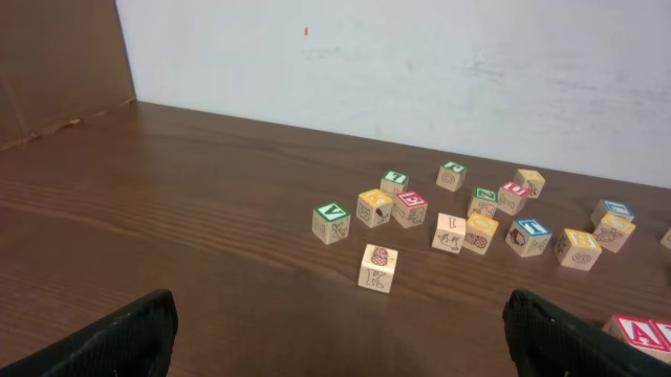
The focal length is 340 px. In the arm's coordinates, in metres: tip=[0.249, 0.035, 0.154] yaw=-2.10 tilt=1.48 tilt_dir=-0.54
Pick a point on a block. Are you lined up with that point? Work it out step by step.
Block: pixel (634, 330)
Spot straight below the gripper: below the image
Error right in the image ≈ 0.251 m
Error up in the image ≈ 0.108 m
Image right, in the arm's axes = (cos(yaw), sin(yaw)) = (cos(-2.10), sin(-2.10)) = (-0.505, -0.863)
Image up, in the arm's axes = (-sin(yaw), cos(yaw)) = (0.863, -0.505)
Move = error right · image right + error up · image up = 0.251 · (-0.505, -0.863) + 0.108 · (0.863, -0.505) = (-0.034, -0.271) m
Target = tip + move = (0.249, 0.035) + (-0.034, -0.271) = (0.215, -0.236) m
Distance to move = √((-0.034)² + (-0.271)²) = 0.273 m
Lined up (within 0.02 m)? 0.273 ≥ 0.02, so no
